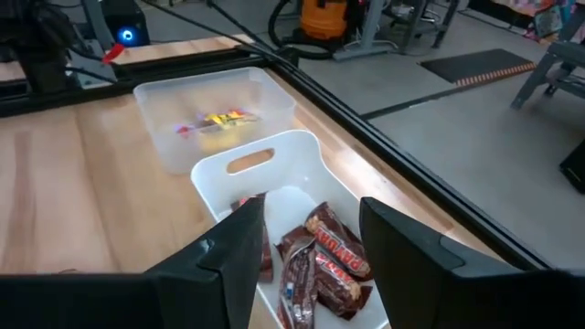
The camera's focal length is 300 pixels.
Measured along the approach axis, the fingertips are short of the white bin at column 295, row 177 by 24 centimetres.
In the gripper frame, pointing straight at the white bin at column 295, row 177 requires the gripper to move down.
